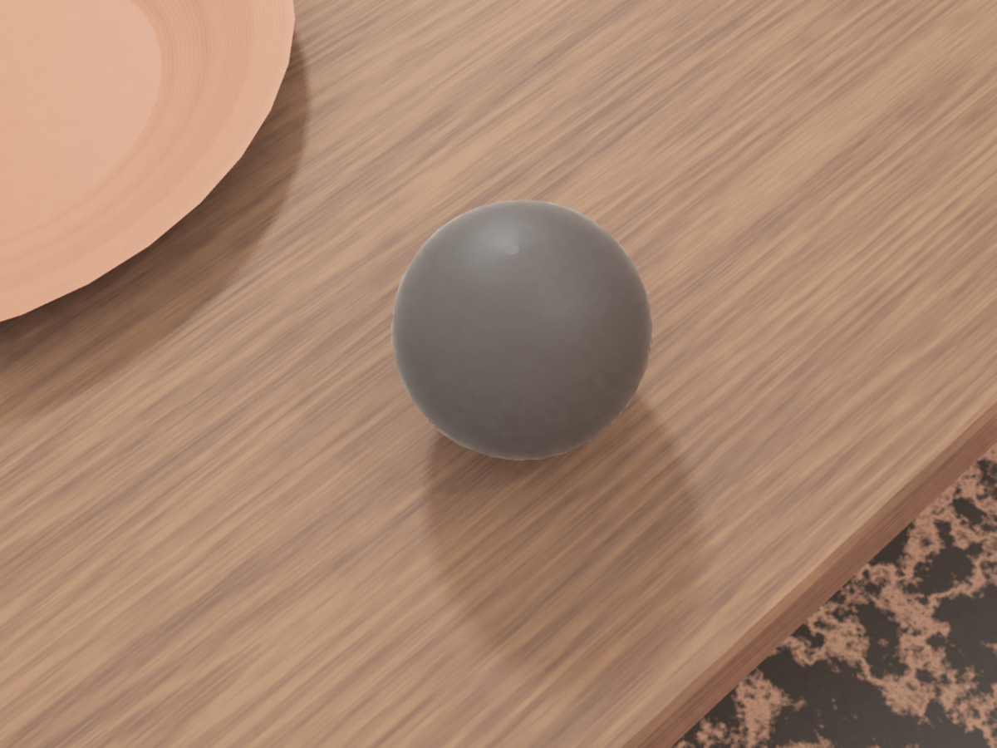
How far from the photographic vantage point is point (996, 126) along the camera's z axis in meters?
0.410

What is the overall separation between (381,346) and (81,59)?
16.4 cm

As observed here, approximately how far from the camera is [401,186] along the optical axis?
417 millimetres

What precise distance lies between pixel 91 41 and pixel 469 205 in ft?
0.505

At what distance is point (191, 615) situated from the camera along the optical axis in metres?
0.342

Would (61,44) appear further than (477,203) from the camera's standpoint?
Yes

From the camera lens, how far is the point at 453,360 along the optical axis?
314mm

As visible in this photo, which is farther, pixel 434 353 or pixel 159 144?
pixel 159 144

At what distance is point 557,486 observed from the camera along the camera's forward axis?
354 mm

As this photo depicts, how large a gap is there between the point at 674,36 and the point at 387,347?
151 millimetres

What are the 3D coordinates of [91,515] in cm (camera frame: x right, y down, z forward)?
(-11.0, 3.8, 36.1)

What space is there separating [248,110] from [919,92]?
0.691ft

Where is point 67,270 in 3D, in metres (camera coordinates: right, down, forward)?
(-0.125, -0.030, 0.385)

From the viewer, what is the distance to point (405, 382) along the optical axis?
0.333m

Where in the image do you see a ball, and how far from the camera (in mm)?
(522, 329), 308 mm

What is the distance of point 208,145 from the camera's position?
1.346ft

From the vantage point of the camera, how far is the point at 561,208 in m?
0.330

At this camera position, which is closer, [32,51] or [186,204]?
[186,204]
